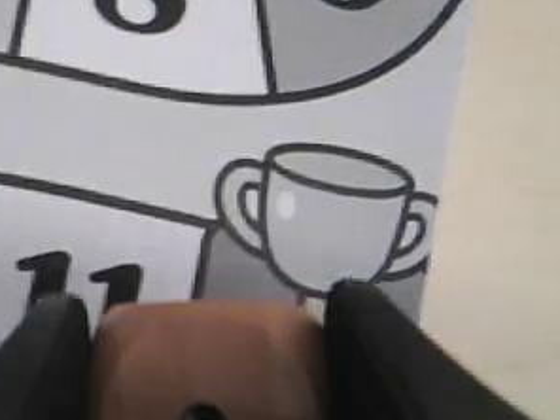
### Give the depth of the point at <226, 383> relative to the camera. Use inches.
4.3 in

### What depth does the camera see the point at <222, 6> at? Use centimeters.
19.0 cm

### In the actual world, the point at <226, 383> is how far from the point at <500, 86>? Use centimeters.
12.2 cm

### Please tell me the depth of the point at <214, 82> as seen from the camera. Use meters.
0.189 m

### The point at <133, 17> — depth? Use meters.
0.184 m

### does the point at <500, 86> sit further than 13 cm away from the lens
Yes

